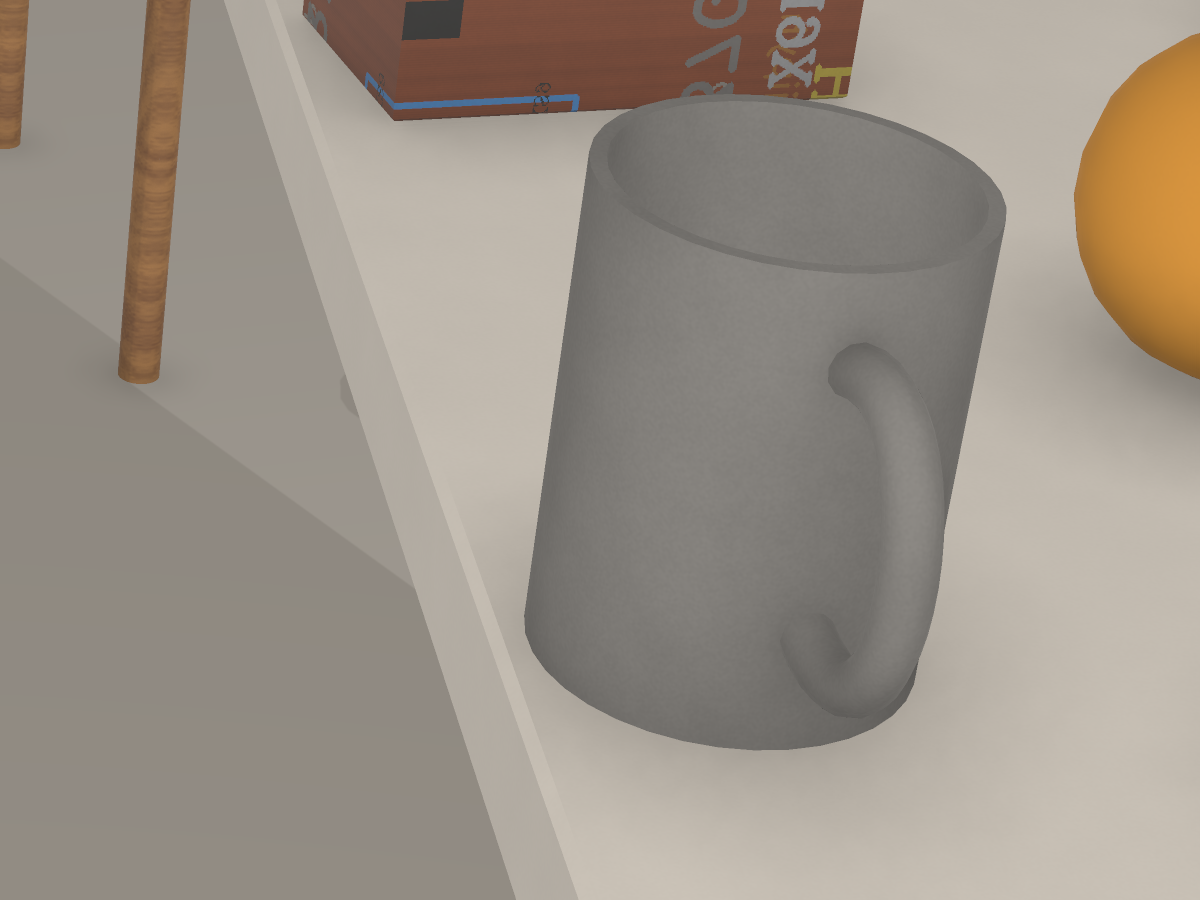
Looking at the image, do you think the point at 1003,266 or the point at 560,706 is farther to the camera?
the point at 1003,266

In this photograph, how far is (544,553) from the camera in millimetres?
657

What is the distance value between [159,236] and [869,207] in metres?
1.86

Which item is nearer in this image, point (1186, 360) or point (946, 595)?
point (946, 595)

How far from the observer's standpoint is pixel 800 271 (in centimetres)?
60.3

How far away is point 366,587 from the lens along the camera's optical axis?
2.34 metres

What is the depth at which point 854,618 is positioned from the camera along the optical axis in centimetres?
63.9

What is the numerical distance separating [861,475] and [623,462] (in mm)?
40

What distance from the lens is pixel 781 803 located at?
0.63 m

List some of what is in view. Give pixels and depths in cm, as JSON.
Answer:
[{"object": "mug", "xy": [758, 417], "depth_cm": 61.5}]

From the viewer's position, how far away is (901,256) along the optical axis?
2.184ft

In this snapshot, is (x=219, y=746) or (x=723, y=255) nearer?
(x=723, y=255)

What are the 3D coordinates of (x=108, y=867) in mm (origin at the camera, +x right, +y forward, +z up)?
(-267, 2047, -227)

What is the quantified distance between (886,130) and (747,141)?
2.5 centimetres

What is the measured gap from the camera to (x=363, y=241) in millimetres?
804

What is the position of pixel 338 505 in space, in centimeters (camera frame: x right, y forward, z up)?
(-16.9, 243.0, -3.6)

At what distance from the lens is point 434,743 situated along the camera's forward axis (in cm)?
219.7

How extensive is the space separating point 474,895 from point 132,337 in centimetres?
60.9
